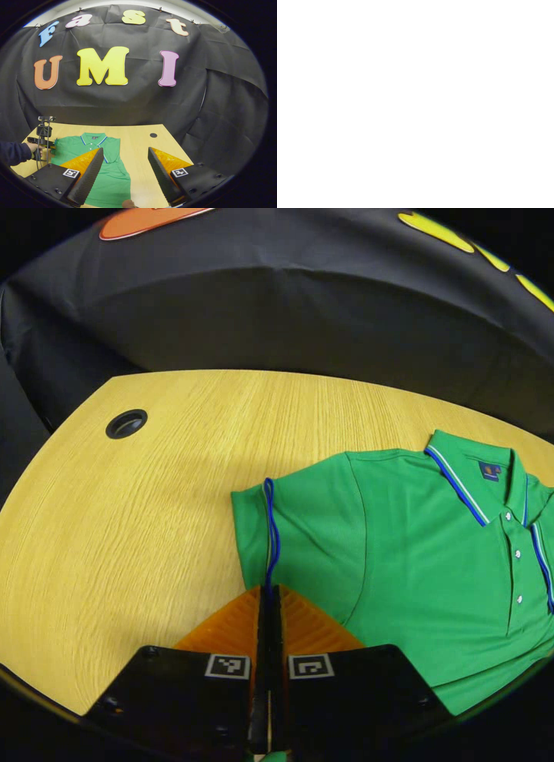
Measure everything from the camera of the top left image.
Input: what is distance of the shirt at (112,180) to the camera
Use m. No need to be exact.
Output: 0.26 m
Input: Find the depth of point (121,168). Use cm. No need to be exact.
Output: 35 cm
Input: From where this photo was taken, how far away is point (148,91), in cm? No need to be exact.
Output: 68 cm
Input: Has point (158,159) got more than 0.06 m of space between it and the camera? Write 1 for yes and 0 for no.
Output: 1
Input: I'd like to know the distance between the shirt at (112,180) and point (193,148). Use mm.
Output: 923 mm
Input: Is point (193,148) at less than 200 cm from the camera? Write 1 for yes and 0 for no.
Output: 1
